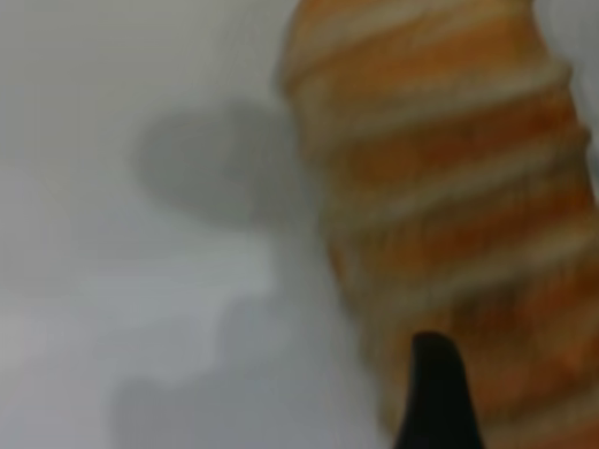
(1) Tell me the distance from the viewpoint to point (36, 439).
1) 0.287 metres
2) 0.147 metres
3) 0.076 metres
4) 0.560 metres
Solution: 2
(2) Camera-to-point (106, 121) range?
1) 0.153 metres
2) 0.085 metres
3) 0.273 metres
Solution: 1
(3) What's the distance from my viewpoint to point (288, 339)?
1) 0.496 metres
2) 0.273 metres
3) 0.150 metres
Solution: 3
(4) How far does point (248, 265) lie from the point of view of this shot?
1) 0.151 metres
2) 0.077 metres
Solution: 1
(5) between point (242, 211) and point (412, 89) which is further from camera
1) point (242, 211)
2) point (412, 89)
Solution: 1
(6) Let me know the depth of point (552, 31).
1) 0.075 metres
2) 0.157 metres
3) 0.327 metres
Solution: 2
